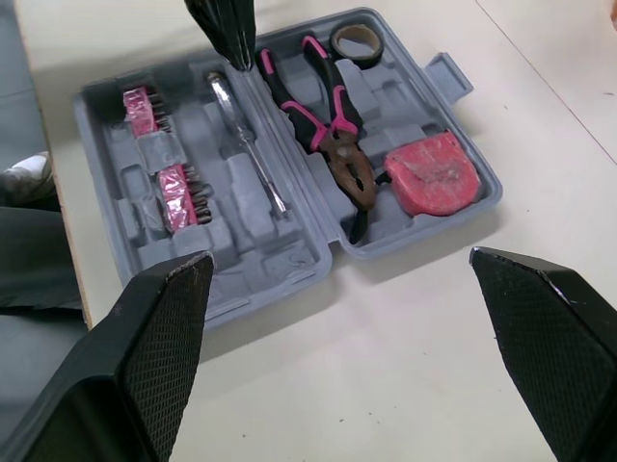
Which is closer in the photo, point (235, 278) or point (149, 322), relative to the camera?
point (149, 322)

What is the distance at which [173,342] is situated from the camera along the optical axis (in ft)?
0.24

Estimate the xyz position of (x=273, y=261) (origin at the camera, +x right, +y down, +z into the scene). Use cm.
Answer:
(-2.3, 1.8, 23.5)

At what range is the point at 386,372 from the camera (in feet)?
0.73

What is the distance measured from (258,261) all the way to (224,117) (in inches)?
4.54

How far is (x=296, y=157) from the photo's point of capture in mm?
258

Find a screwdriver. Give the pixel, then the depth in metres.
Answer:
[228, 103], 0.280 metres

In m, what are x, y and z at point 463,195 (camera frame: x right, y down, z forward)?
(0.100, -0.024, 0.246)

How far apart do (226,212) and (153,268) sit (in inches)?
6.56

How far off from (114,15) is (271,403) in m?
0.34

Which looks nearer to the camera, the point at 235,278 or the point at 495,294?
the point at 495,294

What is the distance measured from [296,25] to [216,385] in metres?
0.27

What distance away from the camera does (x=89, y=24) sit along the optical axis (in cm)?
31.4

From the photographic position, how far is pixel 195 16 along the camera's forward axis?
7.74 inches

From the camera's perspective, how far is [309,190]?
0.25 meters

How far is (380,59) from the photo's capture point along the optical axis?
30.7 cm

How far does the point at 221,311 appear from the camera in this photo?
0.21 m

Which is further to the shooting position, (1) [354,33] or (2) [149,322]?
(1) [354,33]
